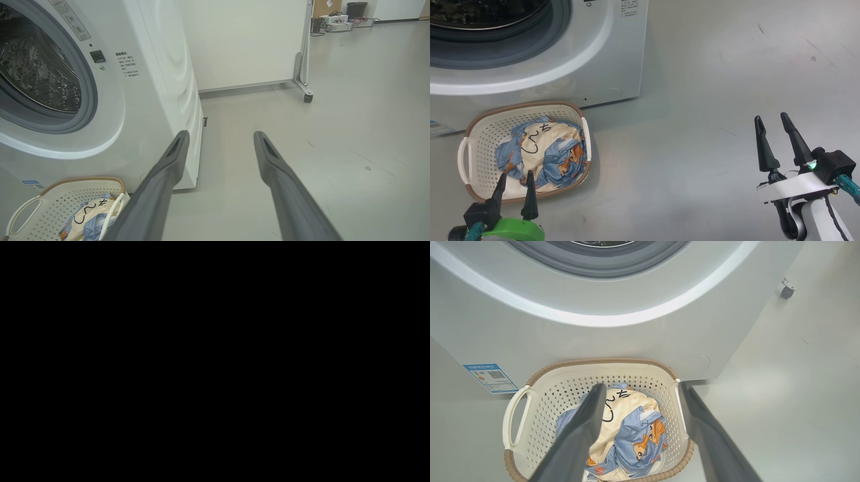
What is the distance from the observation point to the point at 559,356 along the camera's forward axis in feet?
1.185

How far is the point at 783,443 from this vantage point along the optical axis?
17.34 inches

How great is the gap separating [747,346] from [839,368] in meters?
0.315

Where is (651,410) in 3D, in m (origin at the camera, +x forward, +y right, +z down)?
(0.380, 0.013, 0.097)

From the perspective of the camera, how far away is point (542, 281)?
10.24 inches

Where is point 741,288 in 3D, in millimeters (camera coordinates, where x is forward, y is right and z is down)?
(298, 154, -116)

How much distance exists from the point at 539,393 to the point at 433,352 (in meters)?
0.482

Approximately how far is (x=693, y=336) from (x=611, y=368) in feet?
0.587

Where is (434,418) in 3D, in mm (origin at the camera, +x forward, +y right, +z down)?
(401, -493, 135)

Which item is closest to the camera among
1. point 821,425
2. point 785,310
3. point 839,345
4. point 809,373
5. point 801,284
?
point 821,425

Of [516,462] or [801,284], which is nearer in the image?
[516,462]

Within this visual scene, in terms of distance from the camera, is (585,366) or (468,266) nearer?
(468,266)

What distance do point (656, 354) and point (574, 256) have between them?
9.09 inches

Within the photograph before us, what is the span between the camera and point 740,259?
26.3cm

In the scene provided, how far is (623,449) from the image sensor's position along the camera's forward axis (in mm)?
347

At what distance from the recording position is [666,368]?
37.1 cm

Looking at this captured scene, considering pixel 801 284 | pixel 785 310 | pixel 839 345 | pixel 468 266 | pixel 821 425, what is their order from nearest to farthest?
pixel 468 266
pixel 821 425
pixel 839 345
pixel 785 310
pixel 801 284

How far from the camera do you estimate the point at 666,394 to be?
15.07 inches

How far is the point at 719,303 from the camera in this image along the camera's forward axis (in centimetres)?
31.5

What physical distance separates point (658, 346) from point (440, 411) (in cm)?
53.7

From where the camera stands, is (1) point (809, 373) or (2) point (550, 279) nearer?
(2) point (550, 279)

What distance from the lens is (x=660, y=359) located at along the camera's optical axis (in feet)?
1.345

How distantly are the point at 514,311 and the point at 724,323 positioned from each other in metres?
0.356
